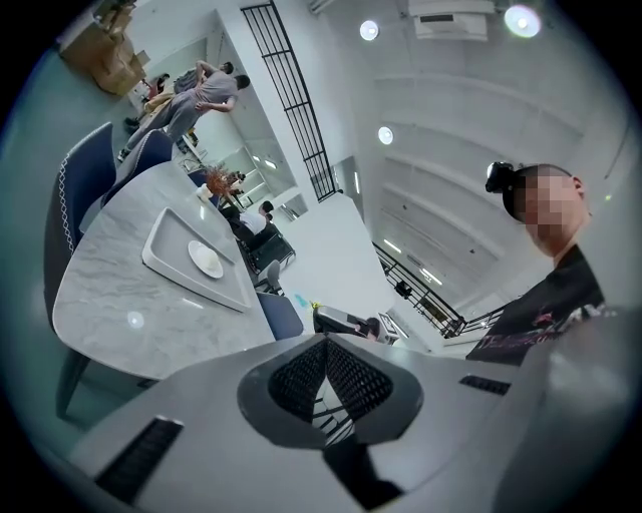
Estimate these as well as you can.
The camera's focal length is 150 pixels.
Prompt: What's the z-distance of the plate @ (207, 260) from the camera? Give it in centimeters. A rough figure will do.
Response: 43

Prompt: Depth of the point at (329, 257) from the viewer? Give it in centimeters. A rough figure will do.
Response: 356

Prompt: does the point at (357, 183) exceed 800 centimeters in distance from the camera
Reply YES or NO.
Response: NO

Prompt: depth of the point at (301, 222) relative to the point at (239, 366), how much more
Give it in centimeters. A rough figure will do.
Response: 435

Prompt: What's the distance between the point at (306, 122) and the plate @ (207, 260)? Give it in centimeters. A rough figure will do.
Response: 466

Prompt: What depth would a depth sensor at the camera report for the point at (367, 176)? Give it in centimeters. A rough figure will do.
Response: 516

